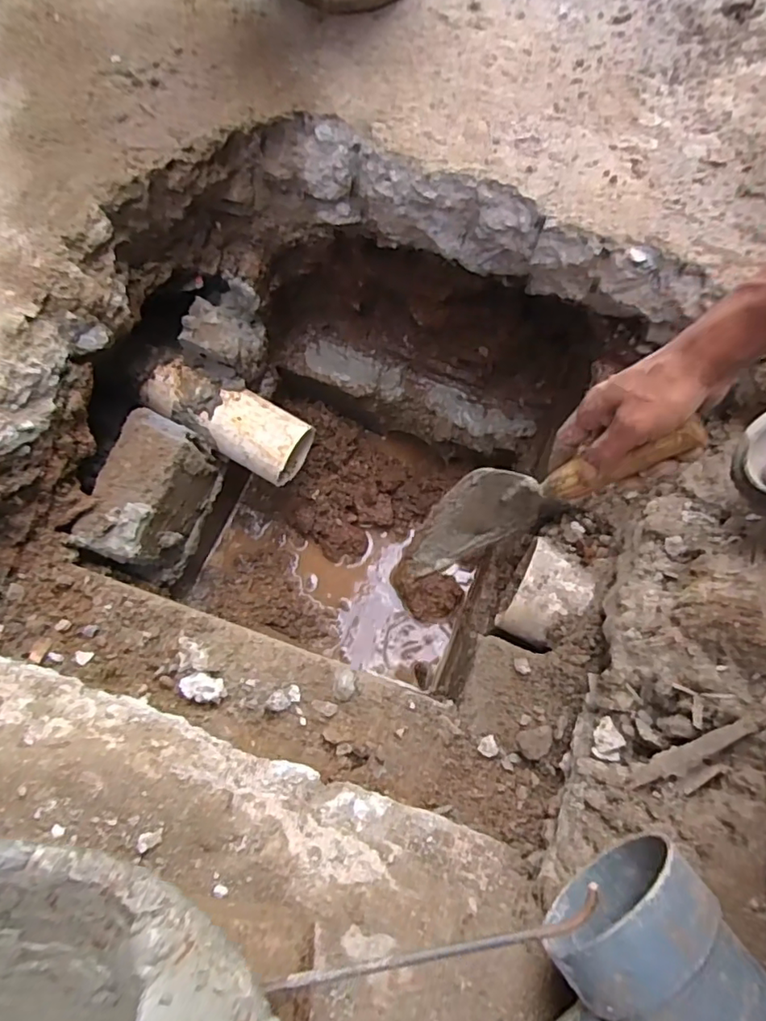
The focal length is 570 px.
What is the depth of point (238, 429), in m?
0.70
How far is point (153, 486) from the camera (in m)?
0.64
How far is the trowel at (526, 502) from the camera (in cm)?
50.2
